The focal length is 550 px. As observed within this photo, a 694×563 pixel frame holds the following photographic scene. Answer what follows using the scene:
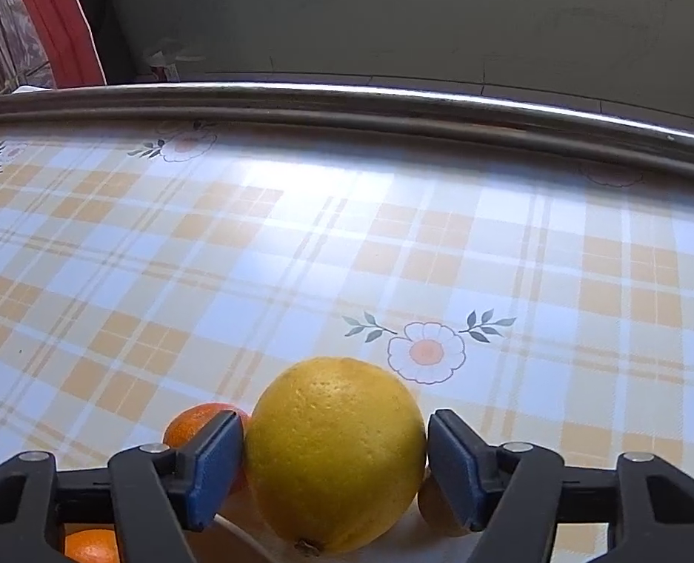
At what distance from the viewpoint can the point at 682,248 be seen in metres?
0.23

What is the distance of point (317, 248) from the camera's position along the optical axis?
0.27 meters

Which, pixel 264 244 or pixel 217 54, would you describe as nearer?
pixel 264 244

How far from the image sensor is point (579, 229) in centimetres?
25.2

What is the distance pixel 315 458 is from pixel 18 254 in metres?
0.27

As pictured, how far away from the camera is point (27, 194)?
0.34m

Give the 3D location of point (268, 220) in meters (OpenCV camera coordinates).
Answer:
(-0.041, -0.032, 0.285)

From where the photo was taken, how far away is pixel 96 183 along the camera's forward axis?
338mm

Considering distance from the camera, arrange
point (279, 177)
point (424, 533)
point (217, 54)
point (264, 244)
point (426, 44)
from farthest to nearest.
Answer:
point (217, 54) > point (426, 44) > point (279, 177) > point (264, 244) > point (424, 533)

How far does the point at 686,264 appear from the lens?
0.23m

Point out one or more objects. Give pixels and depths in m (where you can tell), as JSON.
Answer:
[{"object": "steel pole", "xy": [408, 106], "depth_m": 0.309}, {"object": "mandarin", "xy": [189, 426]}, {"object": "large lemon", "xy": [335, 451], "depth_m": 0.126}, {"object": "brown kiwi", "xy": [435, 507]}]

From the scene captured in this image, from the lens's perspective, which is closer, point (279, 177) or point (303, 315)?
point (303, 315)

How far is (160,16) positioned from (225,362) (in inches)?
60.08

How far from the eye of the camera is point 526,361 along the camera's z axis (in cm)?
20.7

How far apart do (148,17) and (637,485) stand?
5.602 feet

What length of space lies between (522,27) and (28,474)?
1317 millimetres

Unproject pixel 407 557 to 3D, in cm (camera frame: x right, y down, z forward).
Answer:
(2.0, 8.9, 16.2)

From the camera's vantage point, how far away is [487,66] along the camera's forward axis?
1.25 metres
